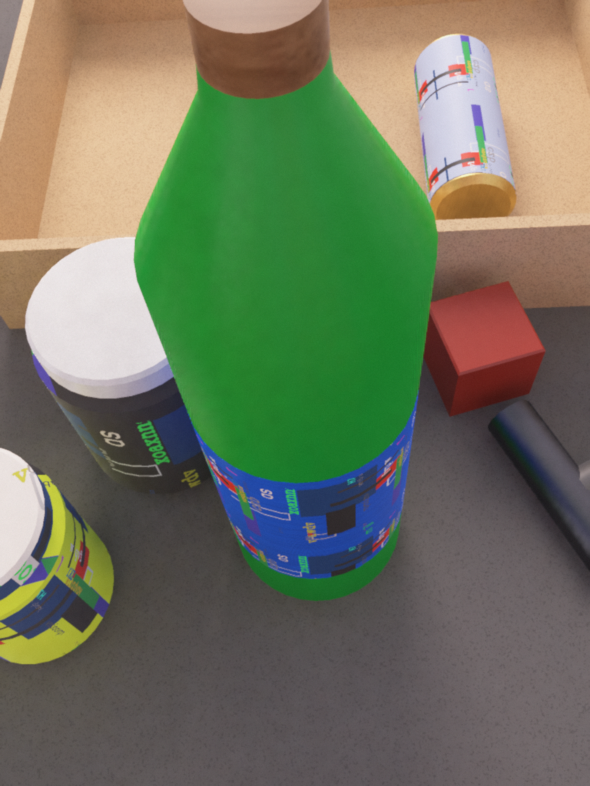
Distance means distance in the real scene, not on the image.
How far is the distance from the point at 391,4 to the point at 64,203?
0.304 m

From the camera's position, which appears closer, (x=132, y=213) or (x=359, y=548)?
(x=359, y=548)

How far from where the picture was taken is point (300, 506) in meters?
0.298

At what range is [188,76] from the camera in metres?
0.612

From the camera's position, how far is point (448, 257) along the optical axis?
0.450 metres

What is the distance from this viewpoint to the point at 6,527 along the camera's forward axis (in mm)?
330

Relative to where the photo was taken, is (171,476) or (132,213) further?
(132,213)

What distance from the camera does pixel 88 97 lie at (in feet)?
1.994

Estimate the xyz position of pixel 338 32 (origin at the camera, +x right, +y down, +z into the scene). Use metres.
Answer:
(0.034, -0.280, 0.626)

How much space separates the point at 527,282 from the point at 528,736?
9.66 inches

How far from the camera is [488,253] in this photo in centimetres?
44.7

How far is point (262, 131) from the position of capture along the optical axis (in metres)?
0.178

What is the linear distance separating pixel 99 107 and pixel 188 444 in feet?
1.063

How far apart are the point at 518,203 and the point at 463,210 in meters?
0.057

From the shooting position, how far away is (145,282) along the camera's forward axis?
0.223 m

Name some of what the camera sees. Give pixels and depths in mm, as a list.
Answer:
- cube (481, 348): 424 mm
- can (462, 131): 492 mm

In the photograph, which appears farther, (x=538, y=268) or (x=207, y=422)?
(x=538, y=268)

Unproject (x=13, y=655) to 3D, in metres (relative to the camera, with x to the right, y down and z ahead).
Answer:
(-0.134, 0.125, 0.383)
